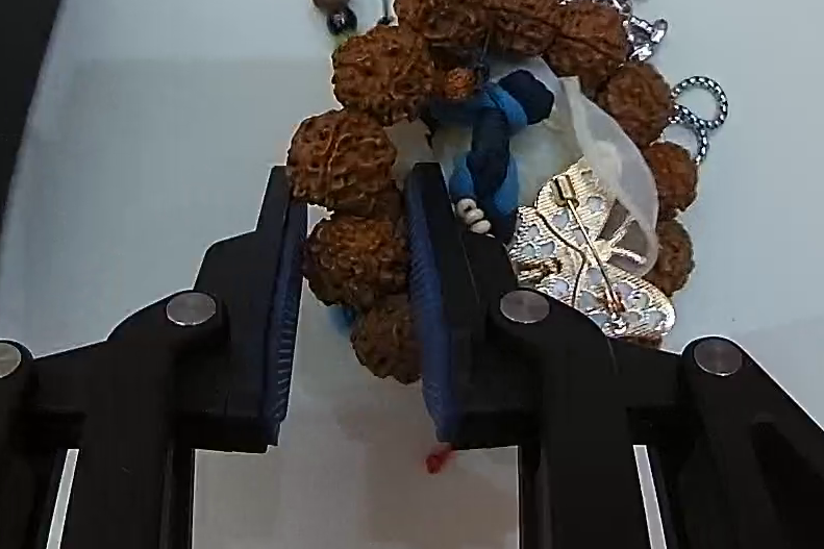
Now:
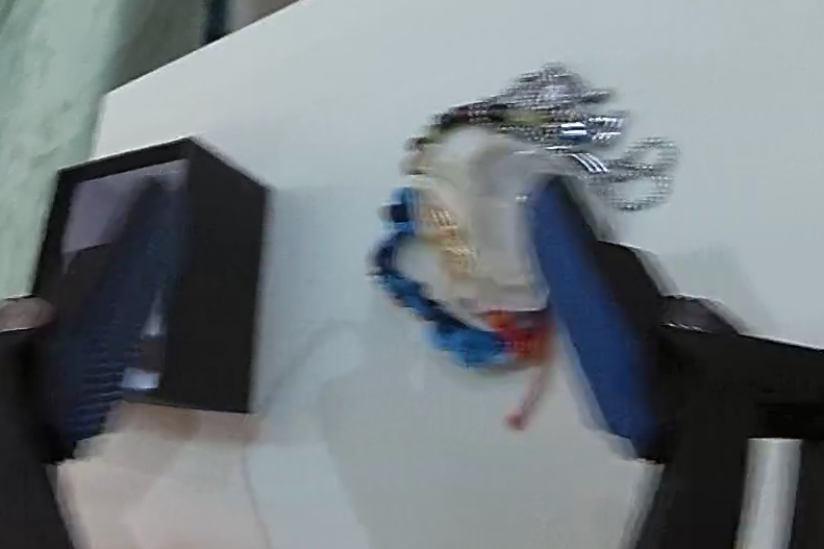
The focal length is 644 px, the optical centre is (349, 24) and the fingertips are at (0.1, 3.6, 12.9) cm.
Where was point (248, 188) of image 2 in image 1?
out of view
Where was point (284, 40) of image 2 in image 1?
out of view
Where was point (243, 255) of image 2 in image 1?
[12, 62]
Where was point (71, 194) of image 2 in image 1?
out of view
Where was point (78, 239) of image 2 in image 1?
out of view
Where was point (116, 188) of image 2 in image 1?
out of view
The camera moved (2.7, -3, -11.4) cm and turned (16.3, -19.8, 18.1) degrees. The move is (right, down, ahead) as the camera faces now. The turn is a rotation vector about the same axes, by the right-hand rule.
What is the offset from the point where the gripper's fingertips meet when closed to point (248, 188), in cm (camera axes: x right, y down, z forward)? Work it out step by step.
Same point in image 1: out of view, so can't triangulate
Depth ~ 29.8 cm
Right of the camera ~ -4.8 cm
Down from the camera ~ 7.8 cm
From the fingertips = (right, down, depth) - fingertips = (-4.8, 7.8, 29.8) - (0.1, 3.6, 12.9) = (-4.9, 4.2, 16.9) cm
Would closing now pinch that exact spot? no
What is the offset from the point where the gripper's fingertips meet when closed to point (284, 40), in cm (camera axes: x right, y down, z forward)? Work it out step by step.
Same point in image 1: out of view, so can't triangulate
Depth ~ 37.2 cm
Right of the camera = (x - centre x) * depth / focal length = (284 - 349) * 37.2 / 644 = -3.8 cm
Down from the camera = (y - centre y) * depth / focal length = (40 - 24) * 37.2 / 644 = 0.9 cm
From the fingertips = (right, down, depth) - fingertips = (-3.8, 0.9, 37.2) - (0.1, 3.6, 12.9) = (-3.9, -2.7, 24.3) cm
Would closing now pinch that exact spot? no
